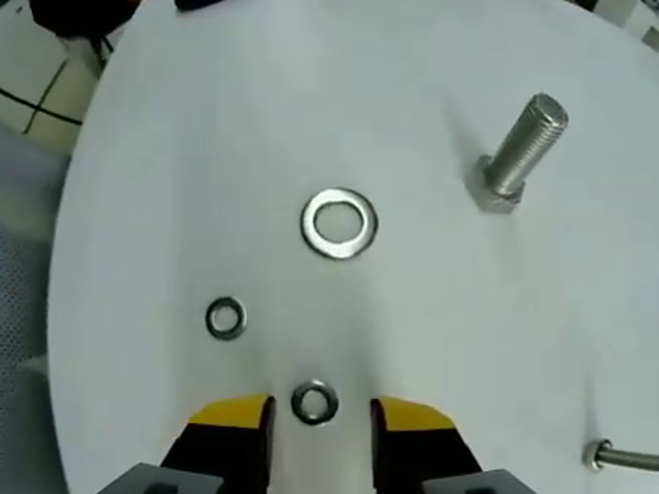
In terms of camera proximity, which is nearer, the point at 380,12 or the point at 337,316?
the point at 337,316

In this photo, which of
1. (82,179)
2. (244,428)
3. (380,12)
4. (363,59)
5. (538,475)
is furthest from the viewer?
(380,12)

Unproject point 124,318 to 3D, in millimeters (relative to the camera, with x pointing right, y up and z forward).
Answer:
(-98, -34, 129)

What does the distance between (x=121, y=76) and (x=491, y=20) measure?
0.362 m

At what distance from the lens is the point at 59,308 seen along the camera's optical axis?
129mm

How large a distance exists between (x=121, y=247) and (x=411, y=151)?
16.3 cm

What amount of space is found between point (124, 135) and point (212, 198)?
9.4 cm

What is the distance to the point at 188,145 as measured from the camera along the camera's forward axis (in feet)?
0.548

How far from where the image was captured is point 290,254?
5.60 inches

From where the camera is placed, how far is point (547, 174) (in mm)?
164

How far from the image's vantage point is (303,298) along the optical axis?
13.5 cm

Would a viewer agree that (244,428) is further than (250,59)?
No

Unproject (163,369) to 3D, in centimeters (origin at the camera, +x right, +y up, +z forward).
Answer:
(-7.3, -5.4, 12.1)

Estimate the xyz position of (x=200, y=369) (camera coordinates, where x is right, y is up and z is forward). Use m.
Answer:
(-0.055, -0.052, 0.122)

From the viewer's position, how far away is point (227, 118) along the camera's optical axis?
17.4cm

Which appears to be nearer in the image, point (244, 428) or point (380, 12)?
point (244, 428)

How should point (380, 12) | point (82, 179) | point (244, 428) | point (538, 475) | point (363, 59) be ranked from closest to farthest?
1. point (244, 428)
2. point (538, 475)
3. point (82, 179)
4. point (363, 59)
5. point (380, 12)

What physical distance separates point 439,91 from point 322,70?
3.08 inches

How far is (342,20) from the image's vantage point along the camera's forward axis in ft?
0.724

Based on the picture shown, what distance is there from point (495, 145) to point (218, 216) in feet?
0.536

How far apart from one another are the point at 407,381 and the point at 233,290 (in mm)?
84

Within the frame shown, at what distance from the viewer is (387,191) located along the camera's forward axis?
15.5 centimetres

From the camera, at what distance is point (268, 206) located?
0.496ft
